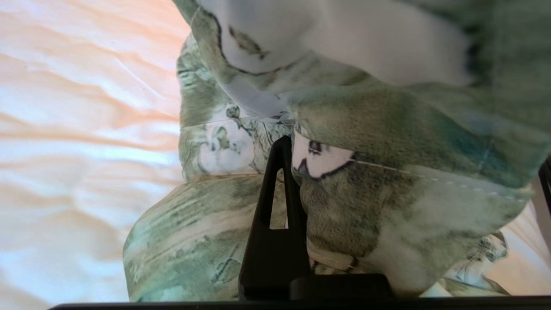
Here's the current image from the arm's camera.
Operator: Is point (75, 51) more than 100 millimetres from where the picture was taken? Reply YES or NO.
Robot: YES
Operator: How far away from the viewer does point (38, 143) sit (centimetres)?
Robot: Around 25 centimetres.
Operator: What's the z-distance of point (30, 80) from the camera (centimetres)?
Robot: Around 29 centimetres.
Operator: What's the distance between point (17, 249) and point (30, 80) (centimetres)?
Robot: I'd say 18 centimetres.
